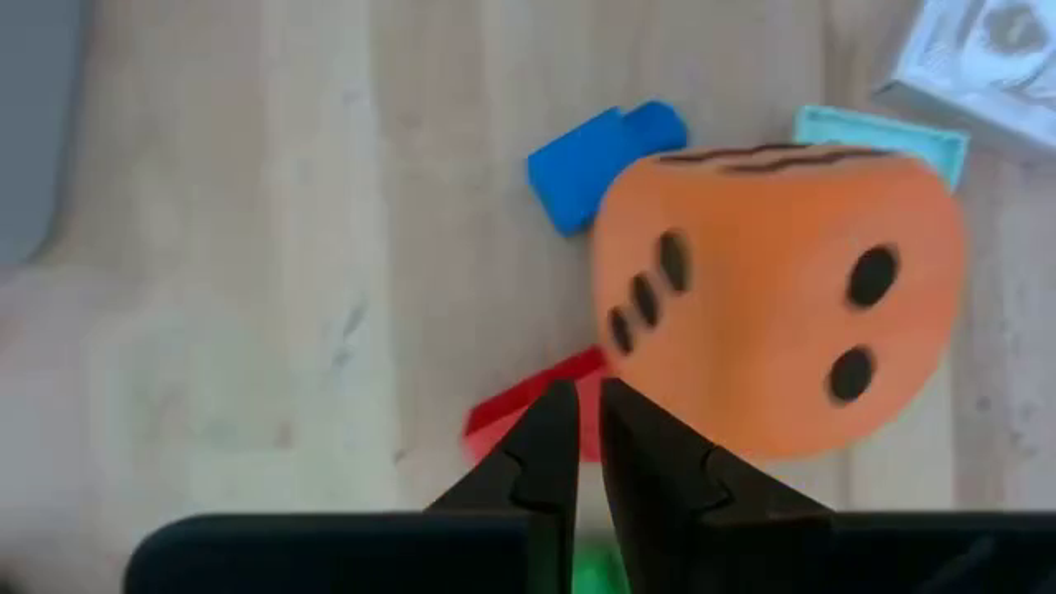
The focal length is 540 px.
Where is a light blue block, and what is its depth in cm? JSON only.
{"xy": [827, 124], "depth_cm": 20.9}
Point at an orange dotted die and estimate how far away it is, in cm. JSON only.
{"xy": [779, 249], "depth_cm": 12.2}
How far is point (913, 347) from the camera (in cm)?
14.1
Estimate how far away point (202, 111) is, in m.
0.232
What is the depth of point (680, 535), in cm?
6.2
